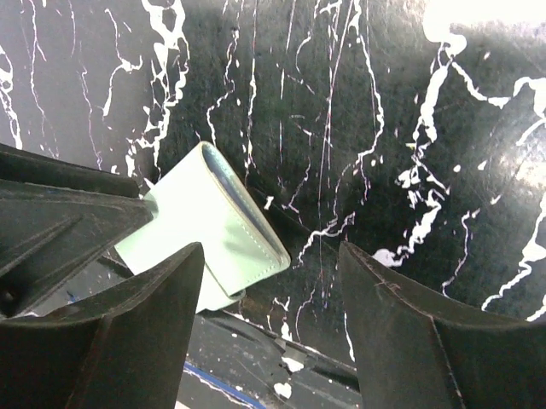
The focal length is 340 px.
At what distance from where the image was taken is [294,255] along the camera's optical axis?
0.179 meters

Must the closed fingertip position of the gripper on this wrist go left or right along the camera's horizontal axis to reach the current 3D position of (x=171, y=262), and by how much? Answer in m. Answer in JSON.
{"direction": "left", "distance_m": 0.034}

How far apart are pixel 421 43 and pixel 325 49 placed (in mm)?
36

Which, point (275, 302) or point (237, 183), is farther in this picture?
point (275, 302)

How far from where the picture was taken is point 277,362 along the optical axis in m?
0.227

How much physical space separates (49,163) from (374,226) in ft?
0.547

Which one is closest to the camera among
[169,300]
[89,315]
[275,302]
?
[89,315]

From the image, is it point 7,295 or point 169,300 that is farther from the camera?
point 7,295

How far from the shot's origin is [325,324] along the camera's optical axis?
0.189 m

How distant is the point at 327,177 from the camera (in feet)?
0.504

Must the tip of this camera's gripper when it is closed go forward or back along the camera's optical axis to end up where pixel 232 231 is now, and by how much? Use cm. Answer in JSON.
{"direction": "forward", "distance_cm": 2.0}

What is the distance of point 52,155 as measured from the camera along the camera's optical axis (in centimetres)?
24.8

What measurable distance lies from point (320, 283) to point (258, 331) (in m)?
0.072

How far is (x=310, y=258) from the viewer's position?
0.577 ft

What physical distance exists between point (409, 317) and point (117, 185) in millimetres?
177

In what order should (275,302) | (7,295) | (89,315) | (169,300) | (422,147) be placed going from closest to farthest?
1. (89,315)
2. (169,300)
3. (422,147)
4. (7,295)
5. (275,302)

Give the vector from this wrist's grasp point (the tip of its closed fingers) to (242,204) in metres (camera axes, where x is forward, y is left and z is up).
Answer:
(0.021, 0.014, 0.022)

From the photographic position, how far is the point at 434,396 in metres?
0.067

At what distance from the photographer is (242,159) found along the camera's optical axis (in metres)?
0.171

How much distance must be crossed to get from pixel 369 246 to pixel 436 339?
0.096 m

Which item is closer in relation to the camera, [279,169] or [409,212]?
[409,212]

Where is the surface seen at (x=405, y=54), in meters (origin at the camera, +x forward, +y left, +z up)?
(0.121, -0.048, 0.056)

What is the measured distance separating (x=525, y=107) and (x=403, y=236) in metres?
0.065

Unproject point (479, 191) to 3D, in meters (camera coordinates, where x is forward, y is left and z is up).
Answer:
(0.127, -0.079, 0.006)

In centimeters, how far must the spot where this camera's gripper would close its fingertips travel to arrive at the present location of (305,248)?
3.1

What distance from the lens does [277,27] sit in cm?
13.8

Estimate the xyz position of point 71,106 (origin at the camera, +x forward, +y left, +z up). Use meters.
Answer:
(0.216, 0.132, 0.066)
